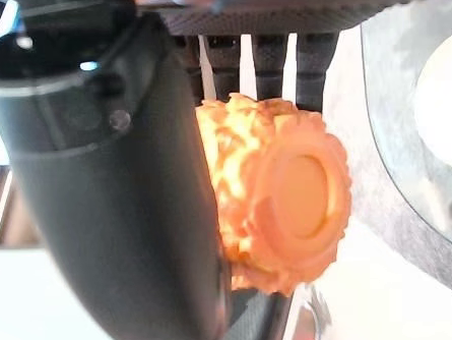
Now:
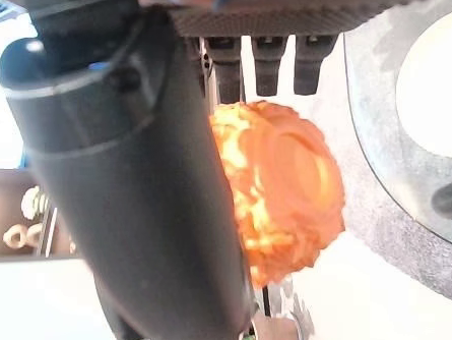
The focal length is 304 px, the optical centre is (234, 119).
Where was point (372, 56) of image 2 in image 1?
[392, 54]
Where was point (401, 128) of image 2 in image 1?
[419, 134]
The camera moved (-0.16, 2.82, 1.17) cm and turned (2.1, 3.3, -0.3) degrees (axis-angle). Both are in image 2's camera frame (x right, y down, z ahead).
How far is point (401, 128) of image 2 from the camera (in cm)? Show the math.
Match in image 1: (419, 134)
Lens distortion: small
Without the rotation = (419, 134) rotated by (-2.1, -3.3, 0.3) degrees = (396, 145)
Disparity in y = 145 - 128 = 17 px
Pixels from centre = 145 - 119 = 26 px
Depth = (focal length * move down - pixels from centre * move ahead) / disparity = (304 * 2.82 - 26 * 1.17) / 17 = (857.28 - 30.42) / 17 = 826.86 / 17 = 48.6 cm
